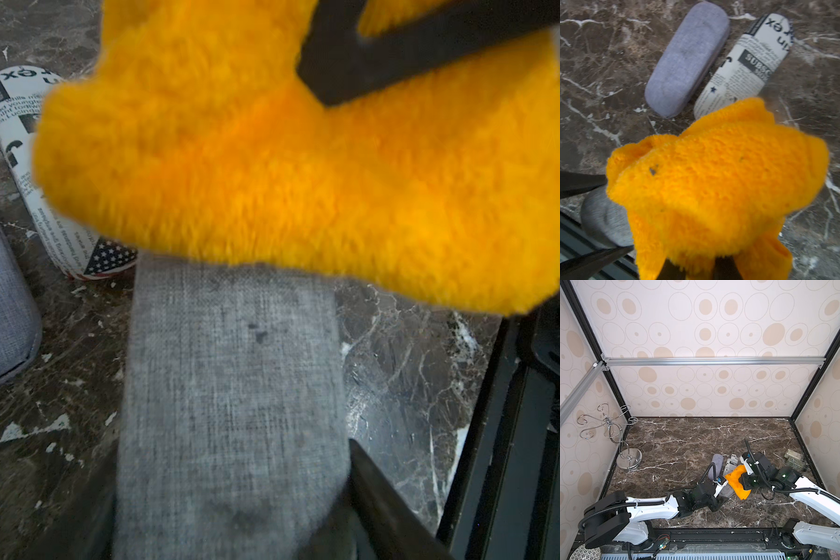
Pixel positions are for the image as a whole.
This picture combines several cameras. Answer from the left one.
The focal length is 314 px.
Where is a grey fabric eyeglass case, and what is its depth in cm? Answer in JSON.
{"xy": [228, 388], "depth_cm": 7.6}
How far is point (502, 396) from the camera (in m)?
0.209
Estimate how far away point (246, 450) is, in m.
0.072
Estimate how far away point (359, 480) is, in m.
0.077
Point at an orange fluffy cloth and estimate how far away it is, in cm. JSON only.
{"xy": [300, 169], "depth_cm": 7.2}
